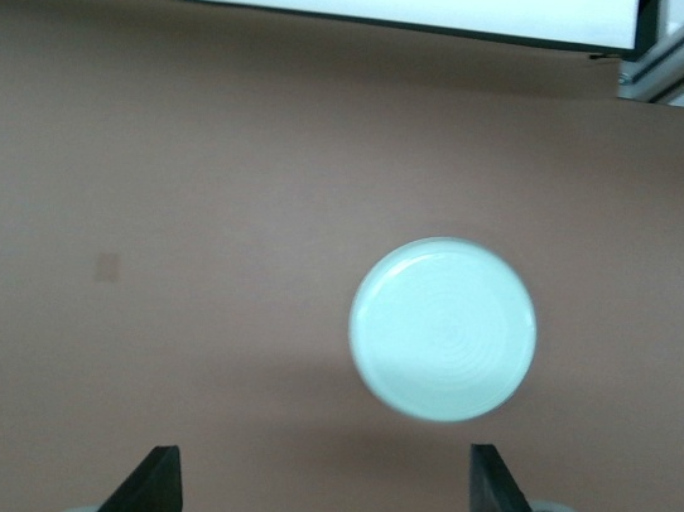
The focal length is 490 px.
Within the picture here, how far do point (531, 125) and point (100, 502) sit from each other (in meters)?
0.561

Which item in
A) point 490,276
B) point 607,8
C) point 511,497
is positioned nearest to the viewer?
point 511,497

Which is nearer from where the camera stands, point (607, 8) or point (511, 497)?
point (511, 497)

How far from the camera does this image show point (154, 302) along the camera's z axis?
486 mm

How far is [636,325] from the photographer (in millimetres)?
457

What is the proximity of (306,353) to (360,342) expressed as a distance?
56 mm

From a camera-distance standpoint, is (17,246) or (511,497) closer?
(511,497)

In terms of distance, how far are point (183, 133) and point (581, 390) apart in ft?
1.527

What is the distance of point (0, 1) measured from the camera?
0.525 metres

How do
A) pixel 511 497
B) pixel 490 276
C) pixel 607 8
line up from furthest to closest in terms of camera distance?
pixel 607 8 > pixel 490 276 > pixel 511 497

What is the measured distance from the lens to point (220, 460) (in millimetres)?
468

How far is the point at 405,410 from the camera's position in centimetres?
45.4

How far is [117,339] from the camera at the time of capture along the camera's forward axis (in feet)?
1.590

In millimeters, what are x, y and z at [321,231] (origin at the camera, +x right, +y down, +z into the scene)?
(-20, -24, 484)

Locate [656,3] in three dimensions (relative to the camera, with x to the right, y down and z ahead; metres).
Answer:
(0.315, -0.253, 0.483)

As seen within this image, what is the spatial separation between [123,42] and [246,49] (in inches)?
5.10

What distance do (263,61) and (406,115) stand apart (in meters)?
0.157

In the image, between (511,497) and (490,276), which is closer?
(511,497)

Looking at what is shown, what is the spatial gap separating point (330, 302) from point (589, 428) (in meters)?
0.276

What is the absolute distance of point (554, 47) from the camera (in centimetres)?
48.9

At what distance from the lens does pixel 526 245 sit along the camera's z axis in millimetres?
471

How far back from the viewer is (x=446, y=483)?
17.90 inches

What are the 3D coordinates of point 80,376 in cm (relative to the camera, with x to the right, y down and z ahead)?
(-25.8, 11.9, 48.3)
